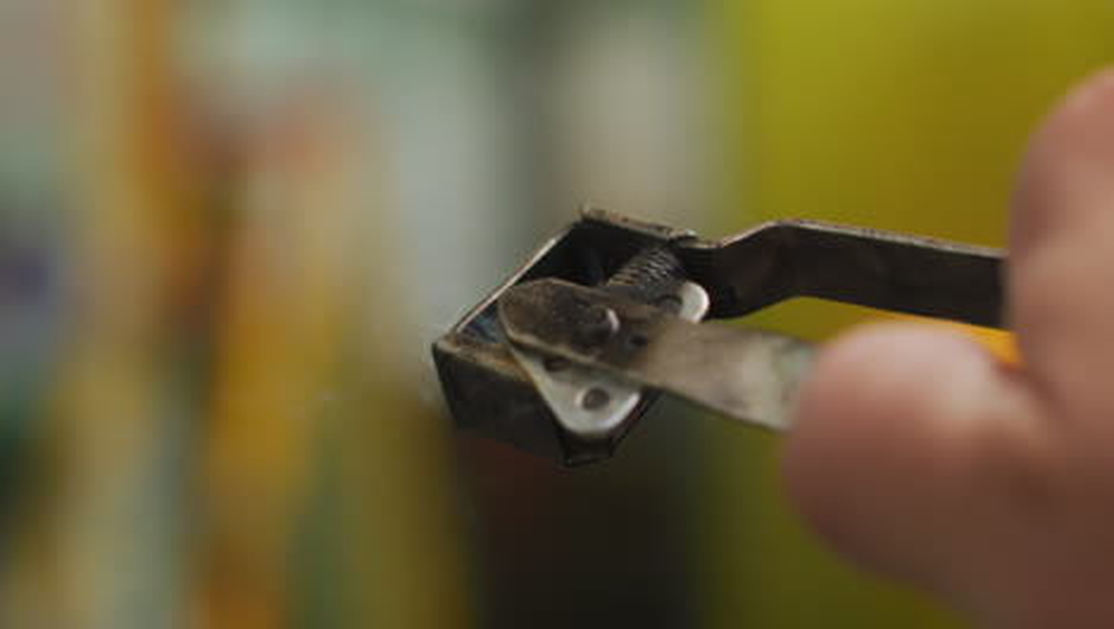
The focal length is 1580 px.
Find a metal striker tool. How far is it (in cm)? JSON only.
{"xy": [658, 334], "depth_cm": 12.3}
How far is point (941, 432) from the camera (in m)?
0.096
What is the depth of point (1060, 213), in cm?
9.9
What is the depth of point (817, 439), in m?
0.099
